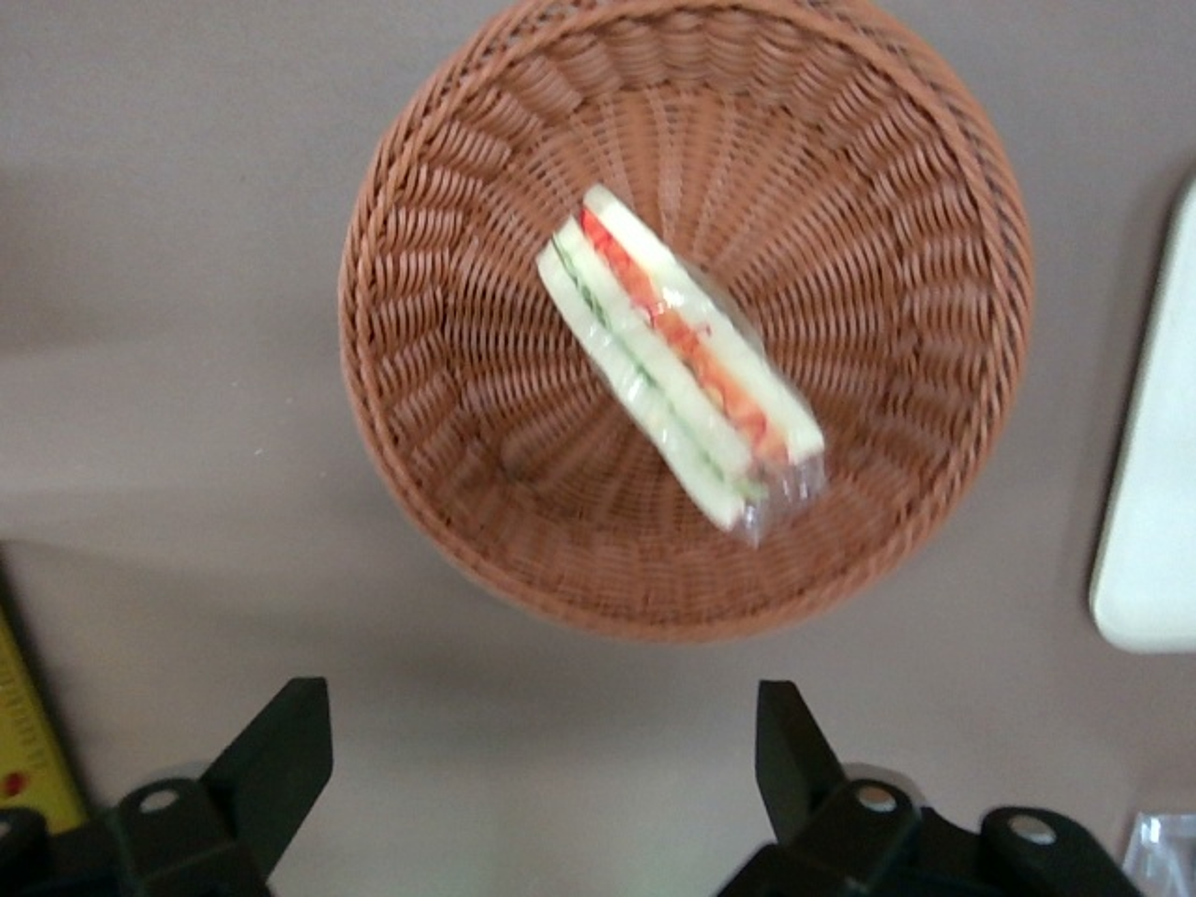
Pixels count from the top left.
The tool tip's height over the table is 228 mm.
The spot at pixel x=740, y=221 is 15 mm above the table.
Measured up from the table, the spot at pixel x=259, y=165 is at 0 mm.
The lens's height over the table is 359 mm.
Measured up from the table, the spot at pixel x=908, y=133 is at 45 mm.
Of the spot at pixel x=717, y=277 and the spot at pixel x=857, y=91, the spot at pixel x=857, y=91 is higher.
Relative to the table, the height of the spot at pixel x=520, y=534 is 32 mm.
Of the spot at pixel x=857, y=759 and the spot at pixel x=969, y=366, the spot at pixel x=857, y=759 is lower.
